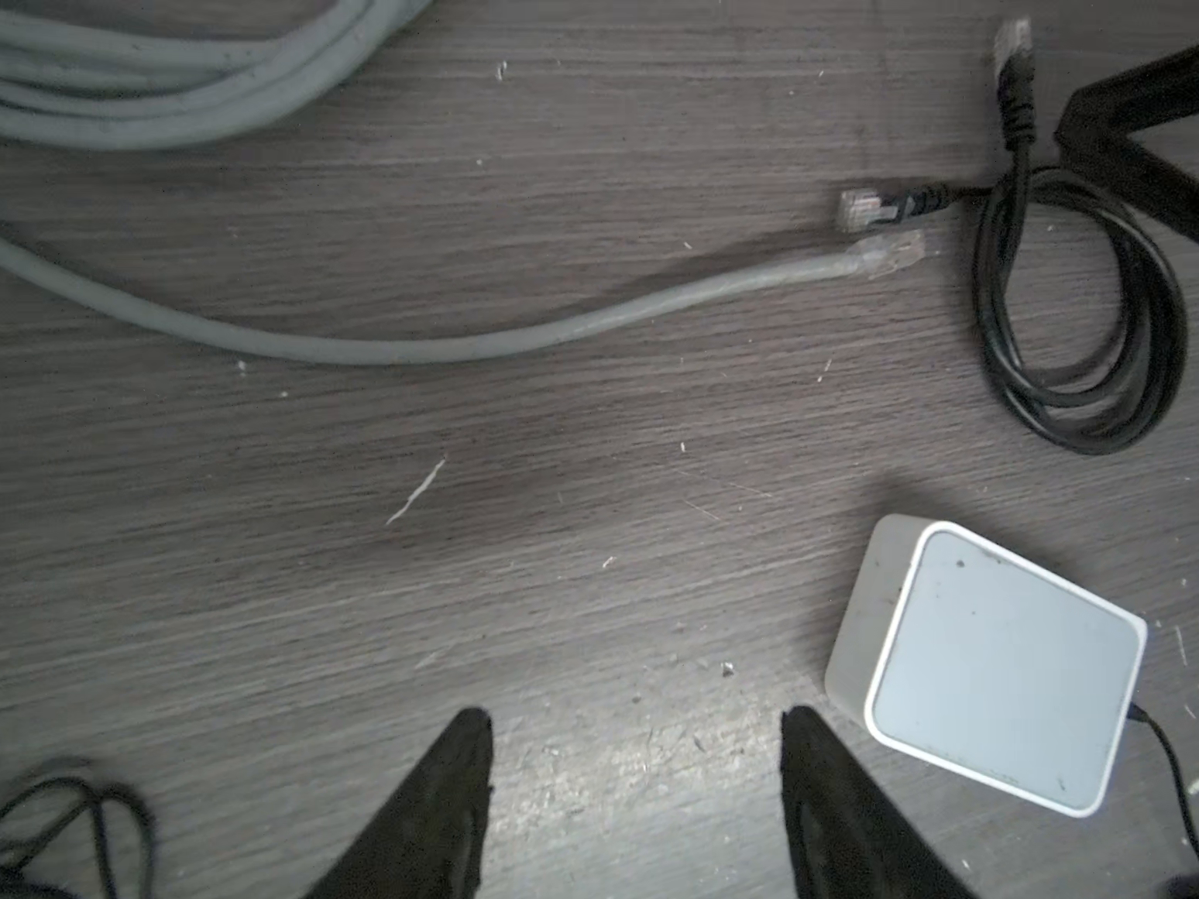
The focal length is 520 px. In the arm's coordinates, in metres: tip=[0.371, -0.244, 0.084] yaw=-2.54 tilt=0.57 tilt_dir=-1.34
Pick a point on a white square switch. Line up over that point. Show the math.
White square switch: at (998, 667)
Spot straight below the gripper: (574, 631)
Gap right in the picture ~ 0.139 m
Gap up in the picture ~ -0.014 m
Picture right, in the arm's axes = (cos(yaw), sin(yaw)) = (cos(-2.54), sin(-2.54)) = (-0.824, -0.566)
Picture up, in the arm's axes = (-sin(yaw), cos(yaw)) = (0.566, -0.824)
Move = gap right * picture right + gap up * picture up = 0.139 * (-0.824, -0.566) + (-0.014) * (0.566, -0.824) = (-0.122, -0.067) m
Target = tip + move = (0.371, -0.244) + (-0.122, -0.067) = (0.249, -0.311) m
Distance to move = sqrt((-0.122)**2 + (-0.067)**2) = 0.139 m
Lined up before moving (within 0.02 m)? 0.139 >= 0.02, so no
